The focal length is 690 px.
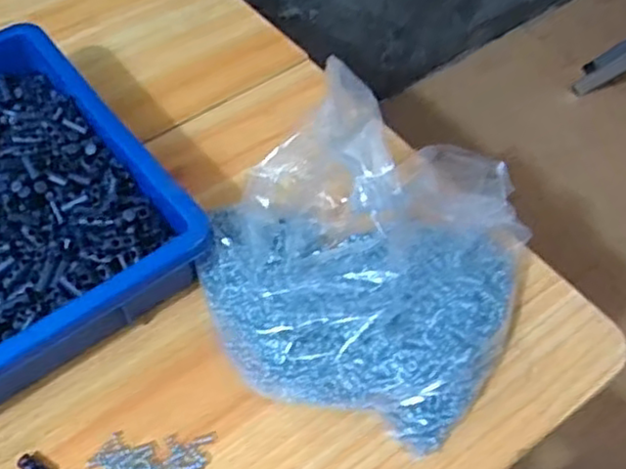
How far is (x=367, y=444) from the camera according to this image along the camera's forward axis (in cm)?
37.7

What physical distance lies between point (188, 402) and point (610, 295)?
83.2cm

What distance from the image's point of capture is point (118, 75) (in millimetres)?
550

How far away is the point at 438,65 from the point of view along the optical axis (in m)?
1.348

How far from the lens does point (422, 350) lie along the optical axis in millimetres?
358

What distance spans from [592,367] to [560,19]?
119.3 centimetres

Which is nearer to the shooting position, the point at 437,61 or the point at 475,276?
the point at 475,276

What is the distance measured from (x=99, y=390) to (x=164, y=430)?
0.047m

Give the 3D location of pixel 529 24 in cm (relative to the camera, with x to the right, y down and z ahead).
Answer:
(45.3, -43.9, 147.5)

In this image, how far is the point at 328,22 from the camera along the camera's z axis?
1.033m

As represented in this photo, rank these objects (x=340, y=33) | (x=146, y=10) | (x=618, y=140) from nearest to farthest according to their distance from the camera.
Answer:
(x=146, y=10), (x=340, y=33), (x=618, y=140)

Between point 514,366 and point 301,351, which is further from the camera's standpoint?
point 514,366

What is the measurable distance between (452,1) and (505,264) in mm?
941

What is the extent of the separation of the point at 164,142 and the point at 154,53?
105 millimetres

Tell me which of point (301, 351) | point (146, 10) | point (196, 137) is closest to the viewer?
point (301, 351)

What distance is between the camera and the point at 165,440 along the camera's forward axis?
375 mm

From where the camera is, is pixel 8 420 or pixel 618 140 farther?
pixel 618 140

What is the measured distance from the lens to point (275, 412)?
0.385 meters

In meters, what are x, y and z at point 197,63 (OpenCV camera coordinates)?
(-0.096, -0.142, 0.569)

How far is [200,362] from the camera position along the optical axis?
0.401 meters

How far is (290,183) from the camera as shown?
1.363ft

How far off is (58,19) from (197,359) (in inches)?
14.70

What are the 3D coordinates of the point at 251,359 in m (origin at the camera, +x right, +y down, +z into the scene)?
(-0.033, 0.068, 0.374)
